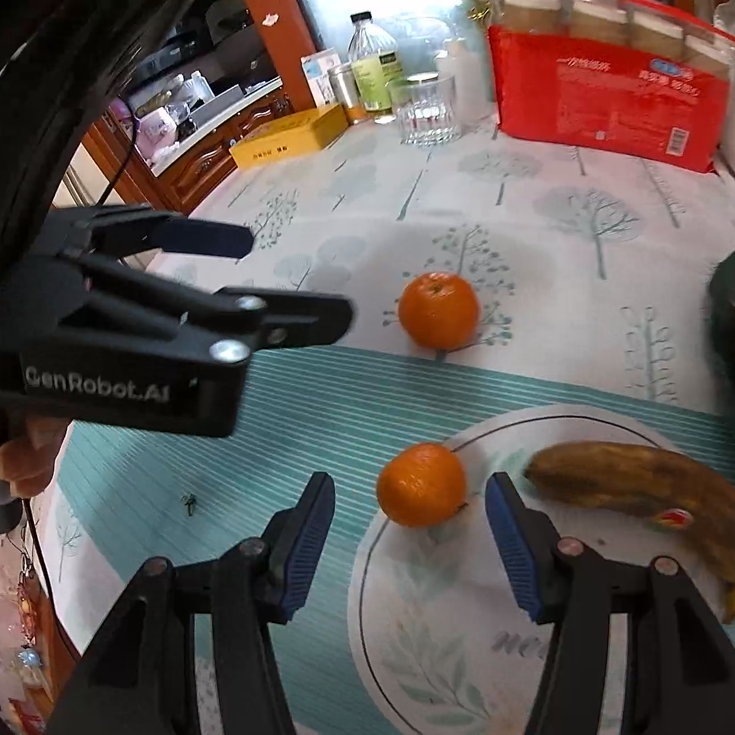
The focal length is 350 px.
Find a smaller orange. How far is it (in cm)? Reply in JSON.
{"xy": [422, 483], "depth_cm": 13.7}
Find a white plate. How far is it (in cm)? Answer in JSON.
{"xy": [447, 654], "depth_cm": 12.7}
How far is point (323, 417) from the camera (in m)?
0.199
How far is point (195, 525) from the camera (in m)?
0.182
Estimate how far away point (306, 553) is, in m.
0.087
